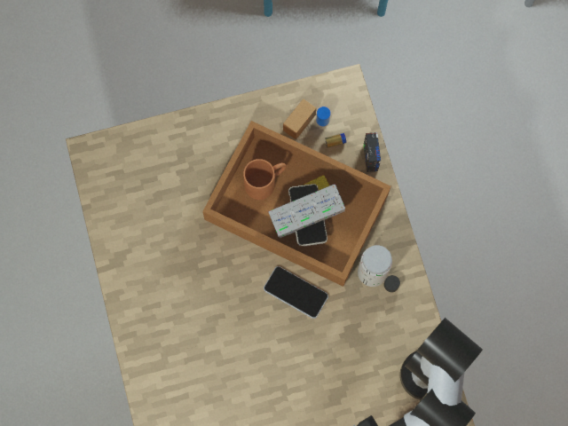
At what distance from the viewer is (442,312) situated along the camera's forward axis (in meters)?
3.52

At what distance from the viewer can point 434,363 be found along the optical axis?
223.0 centimetres

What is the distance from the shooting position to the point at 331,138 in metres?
2.82

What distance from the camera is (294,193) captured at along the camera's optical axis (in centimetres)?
276.1

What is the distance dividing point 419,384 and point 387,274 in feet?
0.88

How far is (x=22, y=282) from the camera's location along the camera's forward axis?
11.584 ft

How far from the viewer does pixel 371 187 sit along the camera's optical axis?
2771 mm

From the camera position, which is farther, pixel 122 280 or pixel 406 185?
pixel 406 185

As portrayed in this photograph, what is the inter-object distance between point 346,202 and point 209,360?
514 millimetres

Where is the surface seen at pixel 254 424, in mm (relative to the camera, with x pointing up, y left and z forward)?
(-498, 70, 2652)

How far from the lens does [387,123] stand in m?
3.68

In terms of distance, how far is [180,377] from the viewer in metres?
2.68

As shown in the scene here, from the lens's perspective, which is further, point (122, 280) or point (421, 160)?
point (421, 160)

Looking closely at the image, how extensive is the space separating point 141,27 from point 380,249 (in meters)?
1.52

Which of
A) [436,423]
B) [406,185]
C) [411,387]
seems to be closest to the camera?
[436,423]

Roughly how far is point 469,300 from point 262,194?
3.424 feet

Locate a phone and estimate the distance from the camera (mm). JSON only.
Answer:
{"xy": [295, 292], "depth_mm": 2730}

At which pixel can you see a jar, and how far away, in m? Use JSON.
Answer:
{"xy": [374, 265], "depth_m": 2.612}

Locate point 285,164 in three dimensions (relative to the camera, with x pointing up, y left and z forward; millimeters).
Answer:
(118, -3, 2757)
